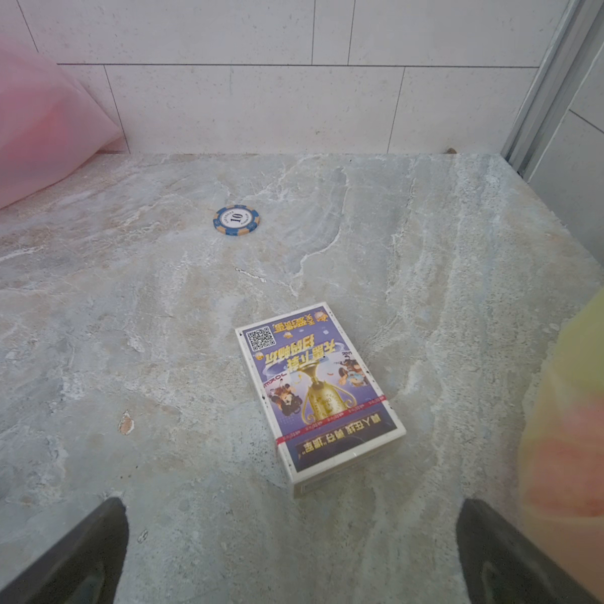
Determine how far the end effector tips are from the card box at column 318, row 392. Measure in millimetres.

My estimate: 82 mm.

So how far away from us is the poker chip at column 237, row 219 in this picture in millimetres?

About 307 mm from the camera.

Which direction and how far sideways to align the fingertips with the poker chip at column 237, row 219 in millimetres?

Should be 52 mm left.

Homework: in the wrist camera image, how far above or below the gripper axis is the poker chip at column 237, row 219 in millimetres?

Approximately 25 mm up.

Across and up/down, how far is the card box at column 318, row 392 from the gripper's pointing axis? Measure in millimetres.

Move 12 mm right and 23 mm down.

